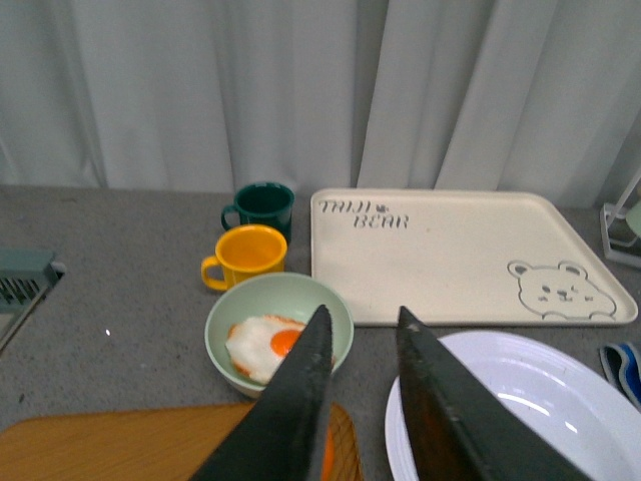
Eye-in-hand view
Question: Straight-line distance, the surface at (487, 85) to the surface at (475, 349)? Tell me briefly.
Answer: Around 35.1 centimetres.

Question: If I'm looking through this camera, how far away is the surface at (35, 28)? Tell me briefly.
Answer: Close to 50.4 centimetres.

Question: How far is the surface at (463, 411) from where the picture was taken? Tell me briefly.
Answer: Its depth is about 6.5 centimetres.

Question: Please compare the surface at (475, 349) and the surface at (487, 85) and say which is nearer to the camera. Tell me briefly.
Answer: The surface at (475, 349) is nearer.

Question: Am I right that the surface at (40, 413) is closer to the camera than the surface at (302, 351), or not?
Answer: no

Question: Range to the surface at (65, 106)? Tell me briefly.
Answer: Approximately 57.1 centimetres.

